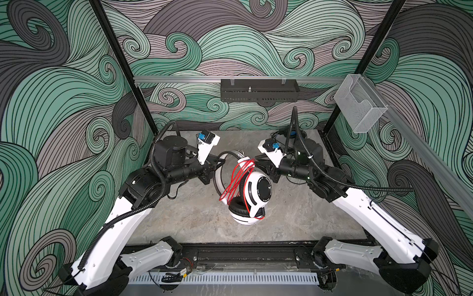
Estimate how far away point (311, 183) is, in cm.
48.5
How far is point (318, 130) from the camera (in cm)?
127.3
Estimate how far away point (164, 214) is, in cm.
87.6
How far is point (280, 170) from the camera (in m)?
0.562
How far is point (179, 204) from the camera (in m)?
0.908
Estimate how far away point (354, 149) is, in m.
1.017
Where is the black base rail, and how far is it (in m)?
(196, 256), 0.750 m
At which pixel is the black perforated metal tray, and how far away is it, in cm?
(277, 90), 99.1 cm
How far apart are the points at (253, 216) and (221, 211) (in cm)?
46.1
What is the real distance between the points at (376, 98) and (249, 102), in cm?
64.0
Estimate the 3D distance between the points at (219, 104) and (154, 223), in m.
0.751
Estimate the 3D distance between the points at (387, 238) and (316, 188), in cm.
17.3
